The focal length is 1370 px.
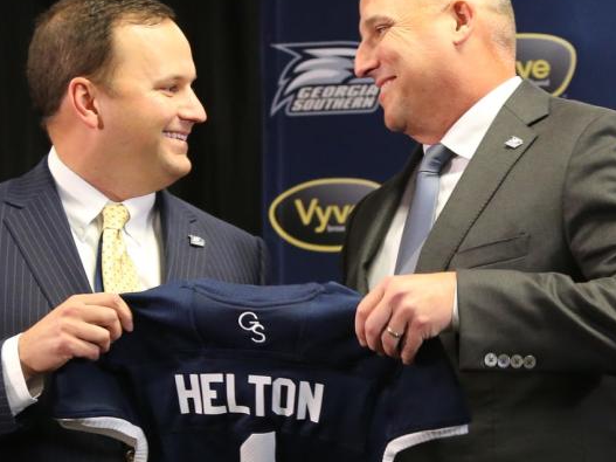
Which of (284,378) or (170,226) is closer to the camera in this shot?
(284,378)

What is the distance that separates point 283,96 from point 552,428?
2808 mm

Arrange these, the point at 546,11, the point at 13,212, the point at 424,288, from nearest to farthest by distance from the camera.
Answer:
the point at 424,288
the point at 13,212
the point at 546,11

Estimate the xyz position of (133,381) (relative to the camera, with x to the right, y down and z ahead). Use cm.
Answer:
(-27, 23, 211)

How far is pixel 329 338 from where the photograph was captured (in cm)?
204

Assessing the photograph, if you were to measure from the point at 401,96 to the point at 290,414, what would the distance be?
2.29 ft

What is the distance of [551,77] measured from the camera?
15.1 feet

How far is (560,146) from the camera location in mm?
2204

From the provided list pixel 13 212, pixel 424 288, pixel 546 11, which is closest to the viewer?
pixel 424 288

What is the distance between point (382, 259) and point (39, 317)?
0.60 meters

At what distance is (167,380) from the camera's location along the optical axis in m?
2.10

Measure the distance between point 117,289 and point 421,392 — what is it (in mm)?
673

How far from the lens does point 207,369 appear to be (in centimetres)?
208

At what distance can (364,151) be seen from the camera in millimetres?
4702

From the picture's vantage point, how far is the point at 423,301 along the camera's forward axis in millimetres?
1915

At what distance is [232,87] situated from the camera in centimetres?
531

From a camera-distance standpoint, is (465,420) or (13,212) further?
(13,212)

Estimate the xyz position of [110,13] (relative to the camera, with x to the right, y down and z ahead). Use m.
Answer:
(-0.36, -0.40, 2.59)

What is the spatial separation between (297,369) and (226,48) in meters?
3.39

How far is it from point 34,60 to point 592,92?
2.47 m

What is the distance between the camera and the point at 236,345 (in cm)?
206

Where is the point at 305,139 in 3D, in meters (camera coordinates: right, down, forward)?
(-0.01, -0.31, 4.72)

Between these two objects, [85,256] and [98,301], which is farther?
[85,256]
